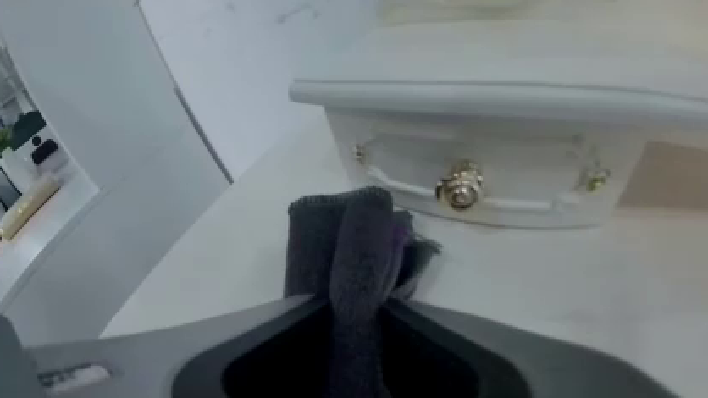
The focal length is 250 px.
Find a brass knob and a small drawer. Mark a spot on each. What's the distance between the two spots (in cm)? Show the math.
Brass knob: pixel (463, 188), depth ~ 11.1 cm
Small drawer: pixel (503, 173), depth ~ 11.0 cm
Gap in the image plane ~ 2.2 cm
Depth gap = 11.1 - 11.0 = 0.1 cm
Straight-line distance = sqrt(gap in the image plane**2 + depth gap**2) = sqrt(2.2**2 + 0.1**2) = 2.2 cm
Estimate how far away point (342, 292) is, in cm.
10.0
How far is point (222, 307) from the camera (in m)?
0.141
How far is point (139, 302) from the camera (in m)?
0.152
